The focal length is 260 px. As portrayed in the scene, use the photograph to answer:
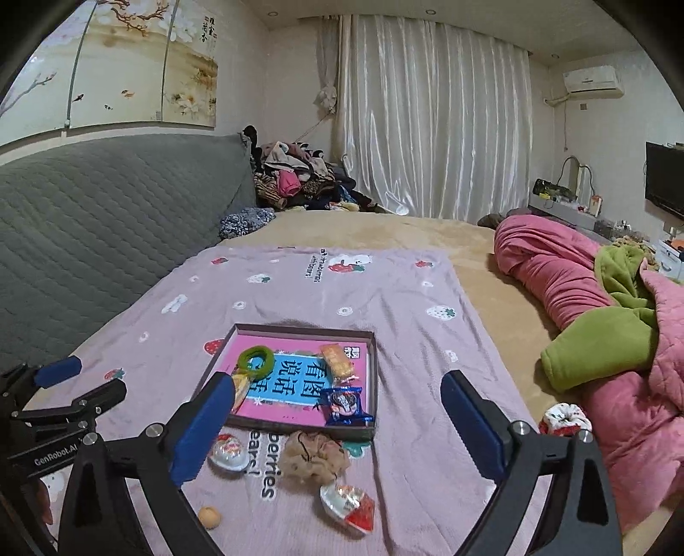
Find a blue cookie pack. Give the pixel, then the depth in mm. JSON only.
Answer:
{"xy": [345, 404], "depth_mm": 380}

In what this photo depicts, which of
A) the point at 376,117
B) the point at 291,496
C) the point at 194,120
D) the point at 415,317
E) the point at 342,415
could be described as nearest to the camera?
the point at 291,496

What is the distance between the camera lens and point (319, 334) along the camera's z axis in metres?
0.544

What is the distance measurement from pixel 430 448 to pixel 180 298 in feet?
2.385

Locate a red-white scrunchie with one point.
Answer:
(564,419)

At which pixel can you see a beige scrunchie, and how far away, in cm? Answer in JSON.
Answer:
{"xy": [314, 456], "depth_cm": 27.5}

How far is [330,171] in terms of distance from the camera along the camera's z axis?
2.070 meters

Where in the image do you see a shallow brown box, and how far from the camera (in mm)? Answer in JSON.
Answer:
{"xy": [299, 428], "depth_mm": 348}

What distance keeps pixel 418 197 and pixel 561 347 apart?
2.328 meters

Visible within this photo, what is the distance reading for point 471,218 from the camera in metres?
2.518

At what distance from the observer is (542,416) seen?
340 mm

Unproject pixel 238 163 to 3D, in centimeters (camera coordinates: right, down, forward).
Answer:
(-65.6, -87.5, 144.4)

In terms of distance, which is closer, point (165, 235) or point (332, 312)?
point (332, 312)

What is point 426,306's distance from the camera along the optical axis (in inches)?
25.51

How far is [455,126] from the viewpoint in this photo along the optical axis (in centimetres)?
204.2

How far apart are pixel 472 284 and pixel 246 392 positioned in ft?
2.365

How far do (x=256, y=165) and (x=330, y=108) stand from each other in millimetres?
1088

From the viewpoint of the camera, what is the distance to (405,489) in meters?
0.267

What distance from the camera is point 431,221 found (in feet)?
4.861

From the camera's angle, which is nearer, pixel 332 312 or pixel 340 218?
pixel 332 312

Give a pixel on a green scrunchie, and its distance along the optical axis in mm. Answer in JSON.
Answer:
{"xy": [255, 359], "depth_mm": 497}

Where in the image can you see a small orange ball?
(210, 516)

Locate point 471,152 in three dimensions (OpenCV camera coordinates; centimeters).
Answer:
(136.2, -152.3, 216.2)
